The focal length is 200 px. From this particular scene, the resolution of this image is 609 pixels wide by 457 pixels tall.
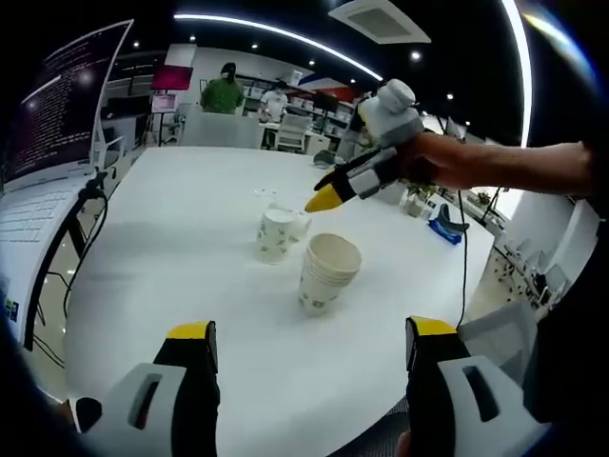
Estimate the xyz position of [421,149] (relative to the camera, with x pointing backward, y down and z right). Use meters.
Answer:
(-0.203, -0.096, 0.134)

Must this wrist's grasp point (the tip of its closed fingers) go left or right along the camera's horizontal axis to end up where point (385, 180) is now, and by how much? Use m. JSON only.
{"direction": "right", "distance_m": 0.097}

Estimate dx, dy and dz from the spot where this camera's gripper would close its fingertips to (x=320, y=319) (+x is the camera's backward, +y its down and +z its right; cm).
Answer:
(-16.3, 8.9, 1.9)

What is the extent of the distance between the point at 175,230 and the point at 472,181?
0.51 metres

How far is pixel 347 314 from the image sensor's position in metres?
0.31

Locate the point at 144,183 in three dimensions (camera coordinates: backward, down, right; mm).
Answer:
(-461, -143, -520)

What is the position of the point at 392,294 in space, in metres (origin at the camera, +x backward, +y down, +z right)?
(-0.371, 0.134, 0.169)

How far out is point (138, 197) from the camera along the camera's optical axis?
15.62 inches

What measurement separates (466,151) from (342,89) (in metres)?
6.33

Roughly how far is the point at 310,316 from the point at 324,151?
38.96 inches

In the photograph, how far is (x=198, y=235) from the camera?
1.190ft

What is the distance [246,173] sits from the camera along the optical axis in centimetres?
71.0

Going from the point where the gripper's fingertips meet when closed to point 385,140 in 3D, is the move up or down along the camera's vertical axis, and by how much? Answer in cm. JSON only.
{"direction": "up", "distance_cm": 15.5}

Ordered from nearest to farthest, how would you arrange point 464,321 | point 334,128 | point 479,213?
1. point 464,321
2. point 479,213
3. point 334,128

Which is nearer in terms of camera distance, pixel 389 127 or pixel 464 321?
pixel 389 127

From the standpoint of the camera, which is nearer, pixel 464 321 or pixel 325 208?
pixel 325 208

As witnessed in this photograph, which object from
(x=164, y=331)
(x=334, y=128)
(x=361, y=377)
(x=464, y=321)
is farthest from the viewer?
(x=334, y=128)

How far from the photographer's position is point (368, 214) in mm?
686

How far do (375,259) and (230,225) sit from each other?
34.6 cm

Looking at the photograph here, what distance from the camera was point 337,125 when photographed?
5.03 meters

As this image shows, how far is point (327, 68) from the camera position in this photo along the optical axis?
4.23 m

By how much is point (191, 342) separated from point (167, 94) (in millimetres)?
2978

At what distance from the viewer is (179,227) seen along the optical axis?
365mm

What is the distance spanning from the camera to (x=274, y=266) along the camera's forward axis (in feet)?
1.18

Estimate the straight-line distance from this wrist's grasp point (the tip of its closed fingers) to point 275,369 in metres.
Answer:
0.15

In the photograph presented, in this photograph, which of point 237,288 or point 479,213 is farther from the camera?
point 479,213

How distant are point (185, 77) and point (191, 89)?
196.0 cm
